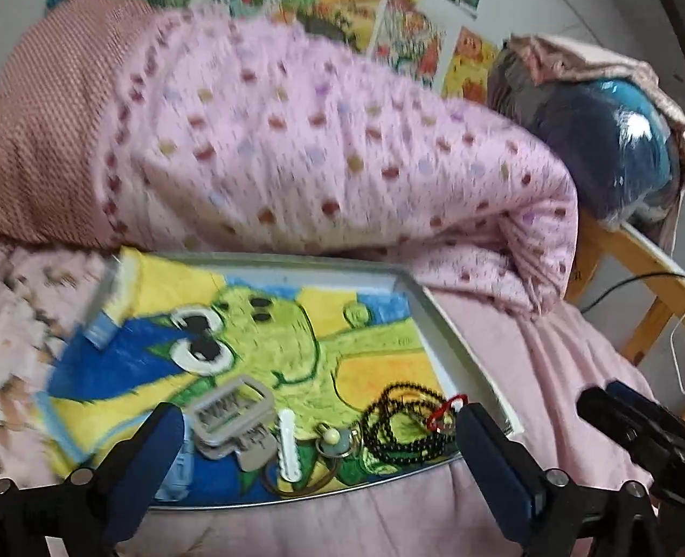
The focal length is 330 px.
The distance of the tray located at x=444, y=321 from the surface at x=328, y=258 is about 15 cm.
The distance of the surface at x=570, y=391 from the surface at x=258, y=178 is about 44 cm.
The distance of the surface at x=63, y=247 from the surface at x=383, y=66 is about 53 cm.
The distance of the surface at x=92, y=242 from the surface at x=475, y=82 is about 135 cm.
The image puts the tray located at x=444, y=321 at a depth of 35 cm.
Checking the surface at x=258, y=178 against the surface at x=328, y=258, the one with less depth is the surface at x=258, y=178.
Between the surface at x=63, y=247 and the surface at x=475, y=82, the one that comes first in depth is the surface at x=63, y=247.
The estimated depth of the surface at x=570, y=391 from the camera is 33 cm.
